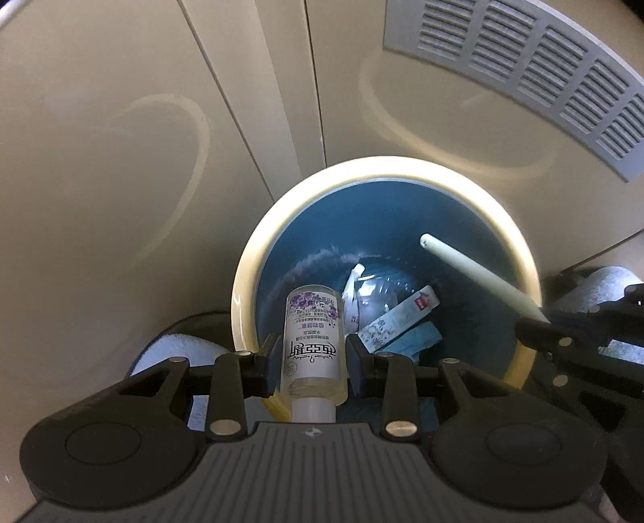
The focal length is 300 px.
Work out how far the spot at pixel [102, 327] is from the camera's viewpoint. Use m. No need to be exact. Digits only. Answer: 0.18
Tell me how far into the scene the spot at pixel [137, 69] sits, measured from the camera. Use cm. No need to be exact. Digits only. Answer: 12
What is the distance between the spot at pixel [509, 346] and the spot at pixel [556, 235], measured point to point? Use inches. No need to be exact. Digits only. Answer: 5
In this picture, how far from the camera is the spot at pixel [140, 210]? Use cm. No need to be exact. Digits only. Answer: 18
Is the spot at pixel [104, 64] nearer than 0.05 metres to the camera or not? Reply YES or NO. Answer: NO
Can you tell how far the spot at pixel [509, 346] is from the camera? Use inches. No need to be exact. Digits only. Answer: 10
